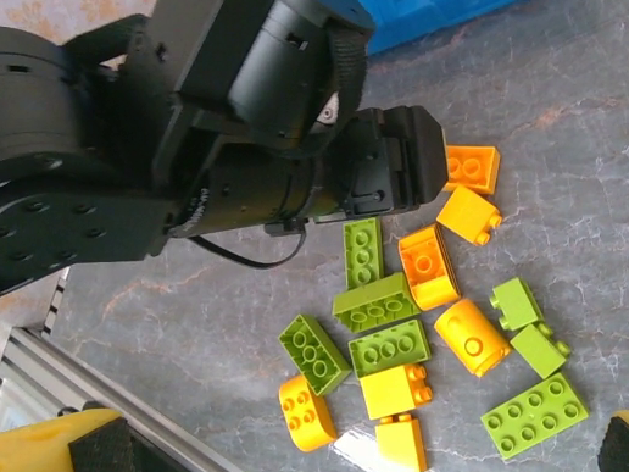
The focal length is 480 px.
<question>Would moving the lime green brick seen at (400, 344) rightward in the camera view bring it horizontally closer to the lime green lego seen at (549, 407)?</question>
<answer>yes</answer>
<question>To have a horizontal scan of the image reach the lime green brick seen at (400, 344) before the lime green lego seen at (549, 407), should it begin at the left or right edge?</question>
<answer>left</answer>
